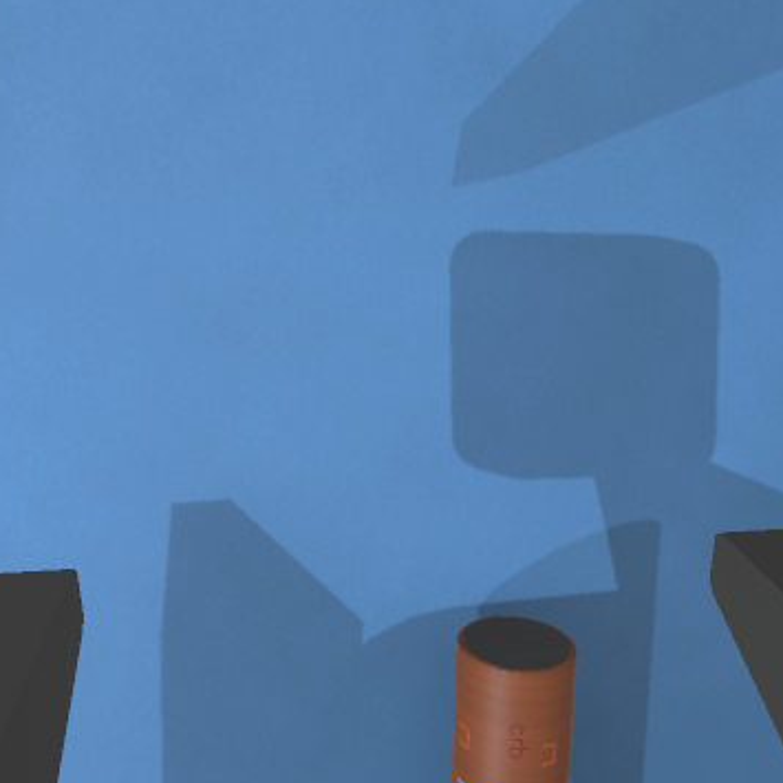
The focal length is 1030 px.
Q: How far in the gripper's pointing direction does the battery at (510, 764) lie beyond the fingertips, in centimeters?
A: 2.9
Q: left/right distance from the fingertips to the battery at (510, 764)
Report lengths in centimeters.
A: right 2.2
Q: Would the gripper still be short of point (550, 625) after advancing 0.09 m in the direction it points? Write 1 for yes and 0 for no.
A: 0
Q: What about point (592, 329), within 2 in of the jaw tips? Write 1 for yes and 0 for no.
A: 0
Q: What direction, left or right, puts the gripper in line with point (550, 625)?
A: right
